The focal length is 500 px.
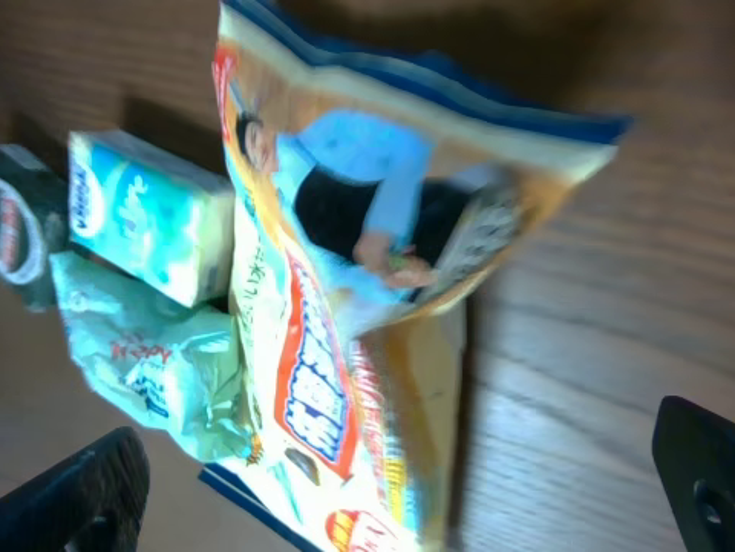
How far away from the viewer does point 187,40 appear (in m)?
0.204

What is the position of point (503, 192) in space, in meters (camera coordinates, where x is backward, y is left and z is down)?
(-0.107, -0.030, -0.018)

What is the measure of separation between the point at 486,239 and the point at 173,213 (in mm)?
130

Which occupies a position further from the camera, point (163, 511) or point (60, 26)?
point (163, 511)

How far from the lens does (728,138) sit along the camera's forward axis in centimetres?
13.4

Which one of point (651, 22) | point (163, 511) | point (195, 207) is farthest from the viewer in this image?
point (163, 511)

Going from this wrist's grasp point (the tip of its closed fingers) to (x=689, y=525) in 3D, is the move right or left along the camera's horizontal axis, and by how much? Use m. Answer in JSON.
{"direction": "right", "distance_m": 0.052}

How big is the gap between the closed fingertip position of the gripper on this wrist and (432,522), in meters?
0.097

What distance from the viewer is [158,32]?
0.209 m

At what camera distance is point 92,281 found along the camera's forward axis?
9.46 inches

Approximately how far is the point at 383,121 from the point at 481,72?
0.193 feet

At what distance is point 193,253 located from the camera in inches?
7.65

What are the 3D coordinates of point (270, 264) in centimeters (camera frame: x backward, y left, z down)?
(-18.3, 3.5, -0.4)

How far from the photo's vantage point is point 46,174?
25.3 cm

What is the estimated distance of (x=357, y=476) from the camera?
0.179 metres

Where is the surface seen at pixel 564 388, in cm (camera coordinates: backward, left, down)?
(-17.5, -7.1, 4.0)

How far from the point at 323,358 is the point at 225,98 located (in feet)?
0.302

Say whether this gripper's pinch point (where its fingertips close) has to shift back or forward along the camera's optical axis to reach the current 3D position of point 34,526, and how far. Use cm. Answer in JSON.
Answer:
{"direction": "back", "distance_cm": 2.7}

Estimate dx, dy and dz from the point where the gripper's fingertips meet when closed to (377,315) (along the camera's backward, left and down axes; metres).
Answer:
(-0.033, 0.000, -0.024)

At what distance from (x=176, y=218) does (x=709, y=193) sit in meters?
0.180

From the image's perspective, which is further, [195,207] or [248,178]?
[195,207]

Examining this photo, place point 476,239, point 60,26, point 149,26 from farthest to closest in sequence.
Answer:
point 60,26 > point 149,26 > point 476,239

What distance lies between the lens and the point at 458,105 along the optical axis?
0.371 feet

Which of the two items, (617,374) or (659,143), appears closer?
(659,143)

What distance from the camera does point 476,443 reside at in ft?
0.648

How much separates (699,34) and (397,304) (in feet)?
0.362

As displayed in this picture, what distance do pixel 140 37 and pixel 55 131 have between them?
0.077 metres
